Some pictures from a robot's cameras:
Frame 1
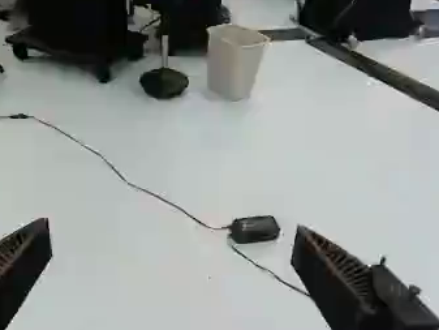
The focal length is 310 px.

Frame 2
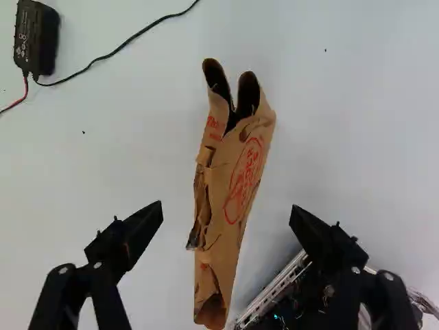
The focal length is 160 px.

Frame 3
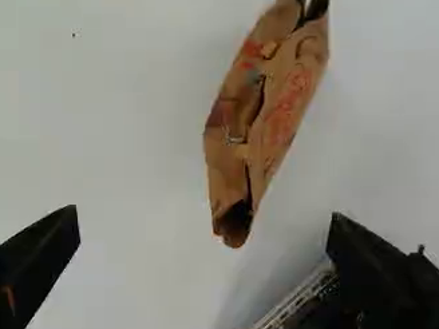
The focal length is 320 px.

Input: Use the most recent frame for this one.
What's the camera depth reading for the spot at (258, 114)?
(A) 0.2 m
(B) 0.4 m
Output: (B)
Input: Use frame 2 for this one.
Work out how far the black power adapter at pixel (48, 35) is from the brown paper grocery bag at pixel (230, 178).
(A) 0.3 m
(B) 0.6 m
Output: (B)
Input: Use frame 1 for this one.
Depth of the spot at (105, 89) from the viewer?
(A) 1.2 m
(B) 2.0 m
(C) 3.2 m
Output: (B)
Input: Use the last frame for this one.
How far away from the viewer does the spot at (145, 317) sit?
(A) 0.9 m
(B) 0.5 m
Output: (A)
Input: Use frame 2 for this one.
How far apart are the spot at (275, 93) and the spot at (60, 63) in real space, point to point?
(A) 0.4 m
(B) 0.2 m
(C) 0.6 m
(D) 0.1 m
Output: (C)
